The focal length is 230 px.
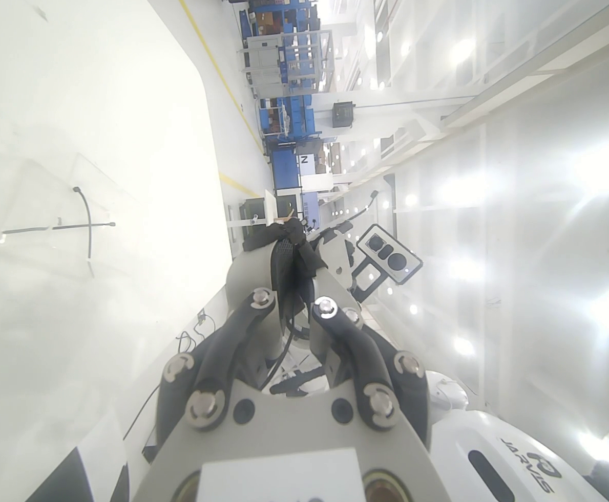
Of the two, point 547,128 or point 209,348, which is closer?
point 209,348

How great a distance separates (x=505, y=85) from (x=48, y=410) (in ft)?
19.15

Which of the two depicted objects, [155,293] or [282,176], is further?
[282,176]

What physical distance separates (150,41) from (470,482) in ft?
2.96

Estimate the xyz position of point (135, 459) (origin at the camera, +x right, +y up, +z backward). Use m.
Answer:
(-0.826, -1.014, -1.105)

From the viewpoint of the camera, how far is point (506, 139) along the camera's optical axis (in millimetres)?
4026

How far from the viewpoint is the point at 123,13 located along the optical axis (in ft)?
1.12

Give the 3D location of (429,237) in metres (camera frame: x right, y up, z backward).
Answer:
(3.004, 0.324, -5.558)

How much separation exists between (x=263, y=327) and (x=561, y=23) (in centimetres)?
568.5

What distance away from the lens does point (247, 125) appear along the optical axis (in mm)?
4291

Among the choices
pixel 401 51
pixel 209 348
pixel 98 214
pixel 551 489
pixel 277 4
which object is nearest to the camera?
pixel 209 348

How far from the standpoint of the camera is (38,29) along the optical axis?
21.7 centimetres

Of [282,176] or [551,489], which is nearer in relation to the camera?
[551,489]

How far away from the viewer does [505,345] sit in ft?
13.58

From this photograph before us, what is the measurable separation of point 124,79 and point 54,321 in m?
0.35

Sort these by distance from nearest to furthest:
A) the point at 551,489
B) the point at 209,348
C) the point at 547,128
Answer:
the point at 209,348 → the point at 551,489 → the point at 547,128

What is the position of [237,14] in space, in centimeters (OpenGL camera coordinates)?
(-129.2, 452.6, -428.6)

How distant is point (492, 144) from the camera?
13.873 feet

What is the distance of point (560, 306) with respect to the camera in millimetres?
3438

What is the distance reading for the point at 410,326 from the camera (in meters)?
6.15

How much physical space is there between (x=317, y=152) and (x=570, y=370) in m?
6.38

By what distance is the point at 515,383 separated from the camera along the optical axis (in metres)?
4.02

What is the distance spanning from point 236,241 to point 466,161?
4815 millimetres
